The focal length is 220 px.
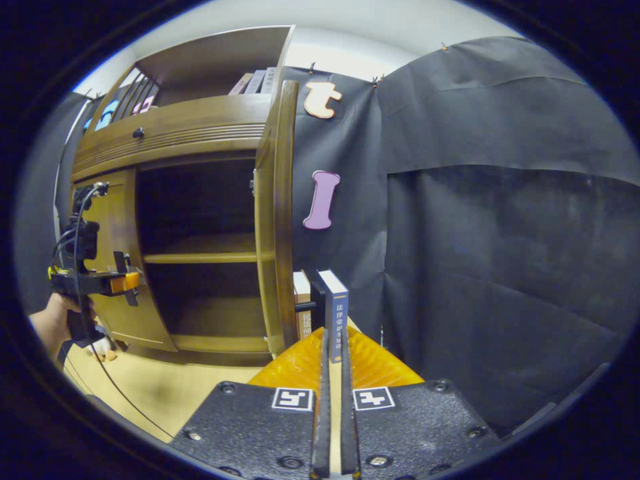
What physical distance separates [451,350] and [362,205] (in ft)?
2.862

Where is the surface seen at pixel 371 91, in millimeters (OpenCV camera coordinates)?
(290, -1009, 968)

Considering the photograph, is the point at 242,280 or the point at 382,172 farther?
the point at 382,172

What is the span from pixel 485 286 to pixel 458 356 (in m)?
0.351

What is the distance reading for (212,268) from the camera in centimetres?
72.2

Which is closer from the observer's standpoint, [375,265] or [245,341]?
[245,341]

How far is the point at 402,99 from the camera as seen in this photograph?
74.5 centimetres

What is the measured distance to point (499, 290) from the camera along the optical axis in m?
0.440

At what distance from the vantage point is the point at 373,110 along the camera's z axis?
0.986 m

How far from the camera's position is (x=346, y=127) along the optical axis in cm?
98.1

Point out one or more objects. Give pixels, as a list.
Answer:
- light wooden table [170, 387]
- dark knob [137, 133]

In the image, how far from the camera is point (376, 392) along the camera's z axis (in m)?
0.060

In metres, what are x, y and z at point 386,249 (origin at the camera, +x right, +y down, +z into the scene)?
(0.355, 0.059, 1.119)

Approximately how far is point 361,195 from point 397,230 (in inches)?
10.76

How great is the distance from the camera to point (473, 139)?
0.451m

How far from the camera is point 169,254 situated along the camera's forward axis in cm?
38.6

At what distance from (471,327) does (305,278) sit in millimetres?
590
